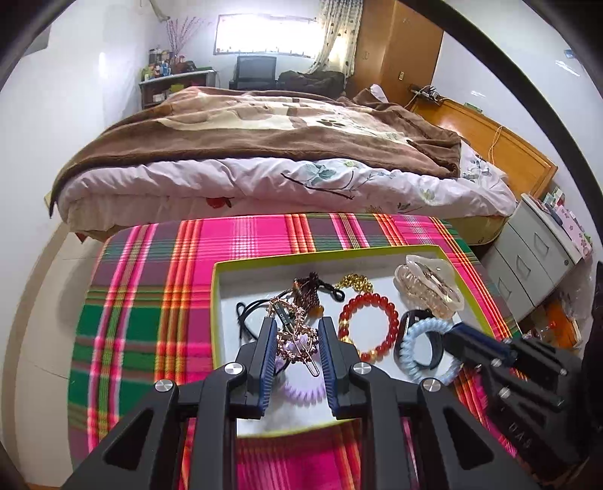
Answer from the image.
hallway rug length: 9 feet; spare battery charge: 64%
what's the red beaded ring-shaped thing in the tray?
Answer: it looks like a beaded bracelet.
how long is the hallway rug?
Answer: the hallway rug is 9 feet long.
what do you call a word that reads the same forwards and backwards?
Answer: a palindrome
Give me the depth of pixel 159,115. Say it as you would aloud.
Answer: Sixty-five centimetres
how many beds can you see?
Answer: there's one bed.
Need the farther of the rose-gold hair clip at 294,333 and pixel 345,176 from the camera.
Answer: Pixel 345,176
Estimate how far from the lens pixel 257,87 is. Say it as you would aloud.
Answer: One hundred eighty-five centimetres
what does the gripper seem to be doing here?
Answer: picking up or sorting small accessories
